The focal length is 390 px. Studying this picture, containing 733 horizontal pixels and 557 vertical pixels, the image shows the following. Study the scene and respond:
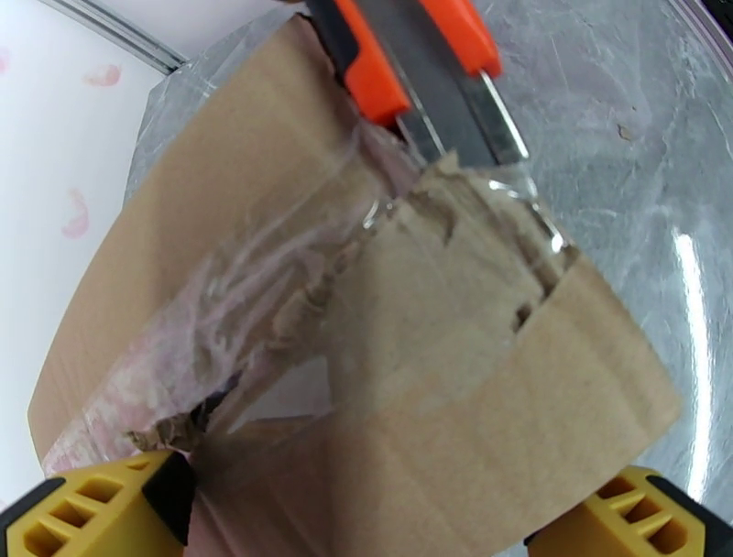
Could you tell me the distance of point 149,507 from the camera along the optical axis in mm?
65

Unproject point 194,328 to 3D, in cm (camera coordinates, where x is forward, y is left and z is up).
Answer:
(9.0, 4.1, -1.0)

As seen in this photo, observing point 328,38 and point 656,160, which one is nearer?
point 328,38

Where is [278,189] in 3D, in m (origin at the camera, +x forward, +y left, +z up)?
(0.085, 0.018, 0.022)

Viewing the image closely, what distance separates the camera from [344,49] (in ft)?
0.212

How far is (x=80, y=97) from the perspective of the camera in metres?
0.377

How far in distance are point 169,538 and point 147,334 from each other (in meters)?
0.057

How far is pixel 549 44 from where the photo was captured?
0.224 meters

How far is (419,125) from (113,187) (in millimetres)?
523

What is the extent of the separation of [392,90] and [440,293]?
38 millimetres

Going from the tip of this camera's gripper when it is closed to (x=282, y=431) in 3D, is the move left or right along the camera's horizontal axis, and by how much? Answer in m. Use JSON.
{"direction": "left", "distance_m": 0.018}

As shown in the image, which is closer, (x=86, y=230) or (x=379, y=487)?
(x=379, y=487)

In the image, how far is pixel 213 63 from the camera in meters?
0.418

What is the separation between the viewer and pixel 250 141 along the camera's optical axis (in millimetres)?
89

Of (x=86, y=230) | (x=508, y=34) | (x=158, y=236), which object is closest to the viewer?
(x=158, y=236)

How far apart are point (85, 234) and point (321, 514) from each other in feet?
1.588

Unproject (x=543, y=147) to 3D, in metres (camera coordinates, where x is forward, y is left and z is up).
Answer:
(0.219, -0.123, 0.091)

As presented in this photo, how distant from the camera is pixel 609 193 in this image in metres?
0.194

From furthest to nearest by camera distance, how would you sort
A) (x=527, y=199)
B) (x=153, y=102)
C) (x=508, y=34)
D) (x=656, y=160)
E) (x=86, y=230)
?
(x=153, y=102) → (x=86, y=230) → (x=508, y=34) → (x=656, y=160) → (x=527, y=199)

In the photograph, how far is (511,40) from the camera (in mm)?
239

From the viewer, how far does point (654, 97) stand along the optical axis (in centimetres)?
18.1

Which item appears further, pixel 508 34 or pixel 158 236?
pixel 508 34

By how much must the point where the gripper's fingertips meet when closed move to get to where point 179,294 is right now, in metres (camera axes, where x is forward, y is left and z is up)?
(0.003, 0.049, 0.046)

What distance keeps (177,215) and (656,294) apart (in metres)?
0.240

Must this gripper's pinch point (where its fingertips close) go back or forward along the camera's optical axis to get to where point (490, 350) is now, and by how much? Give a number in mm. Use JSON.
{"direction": "back", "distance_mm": 31}

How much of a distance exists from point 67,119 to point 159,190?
469 mm

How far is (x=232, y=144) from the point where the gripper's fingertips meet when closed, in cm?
9.2
